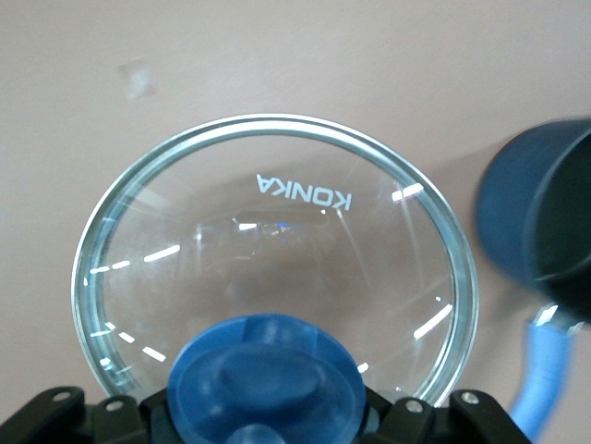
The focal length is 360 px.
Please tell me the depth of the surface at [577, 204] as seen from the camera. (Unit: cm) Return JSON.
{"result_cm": 34.0}

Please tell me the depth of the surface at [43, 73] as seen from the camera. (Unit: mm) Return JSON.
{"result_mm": 280}

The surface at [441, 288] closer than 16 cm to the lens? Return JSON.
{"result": false}

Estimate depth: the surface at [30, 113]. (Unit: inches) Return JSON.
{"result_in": 11.3}

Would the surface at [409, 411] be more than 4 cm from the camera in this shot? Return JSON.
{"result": true}

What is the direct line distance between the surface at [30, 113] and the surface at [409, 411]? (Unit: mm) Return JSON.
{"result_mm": 340}

